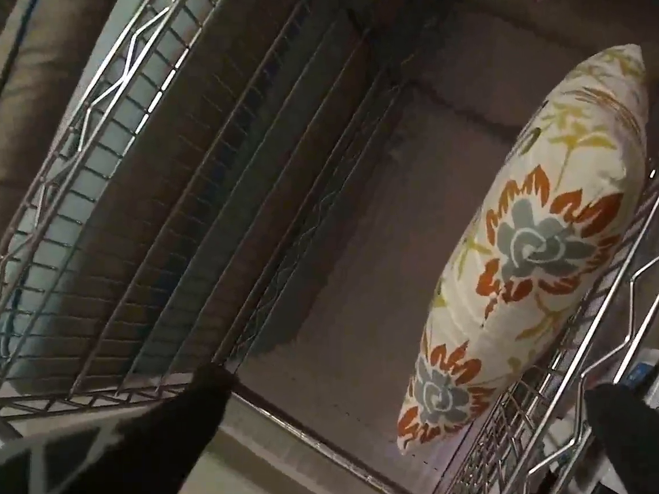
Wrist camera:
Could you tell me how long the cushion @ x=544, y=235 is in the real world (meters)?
Approximately 0.400 meters.
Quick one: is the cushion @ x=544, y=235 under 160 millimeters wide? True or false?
True.
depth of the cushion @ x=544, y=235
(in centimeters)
Approximately 32.9 centimeters.
